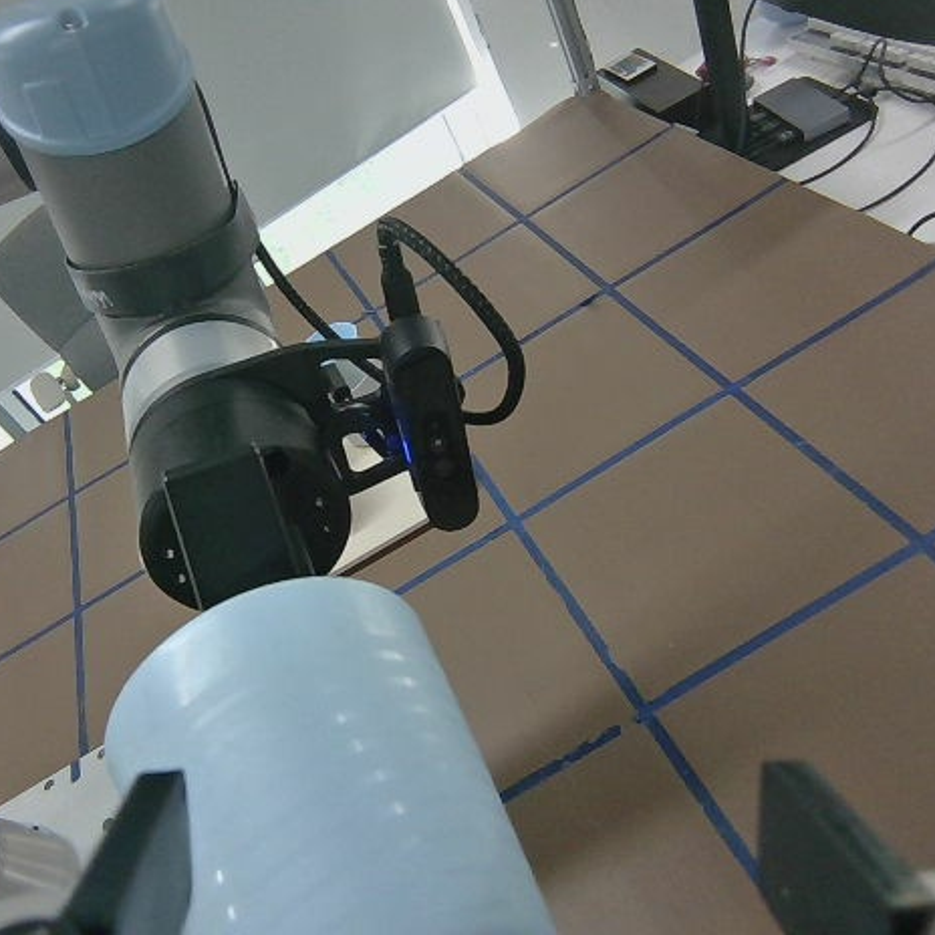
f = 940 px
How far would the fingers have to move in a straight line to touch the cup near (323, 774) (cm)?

4.3

